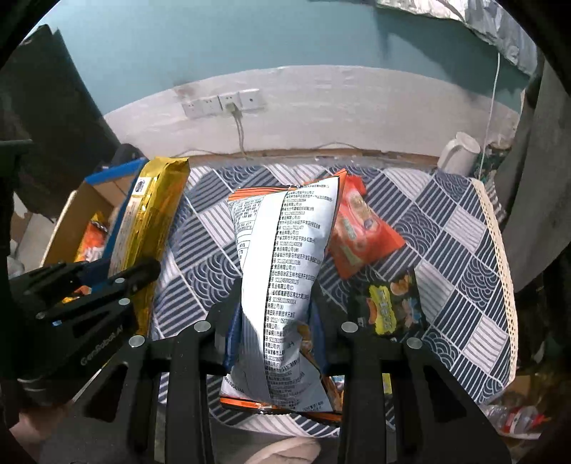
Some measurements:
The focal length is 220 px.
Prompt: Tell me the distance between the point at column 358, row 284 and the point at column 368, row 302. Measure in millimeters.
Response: 41 millimeters

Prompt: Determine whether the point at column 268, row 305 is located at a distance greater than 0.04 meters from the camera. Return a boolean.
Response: true

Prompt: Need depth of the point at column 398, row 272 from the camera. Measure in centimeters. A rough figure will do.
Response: 28 centimeters

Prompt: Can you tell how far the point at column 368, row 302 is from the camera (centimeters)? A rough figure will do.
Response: 25 centimeters

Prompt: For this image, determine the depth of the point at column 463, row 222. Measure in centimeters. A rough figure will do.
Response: 29 centimeters

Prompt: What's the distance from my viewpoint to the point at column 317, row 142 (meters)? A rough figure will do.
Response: 0.87 meters

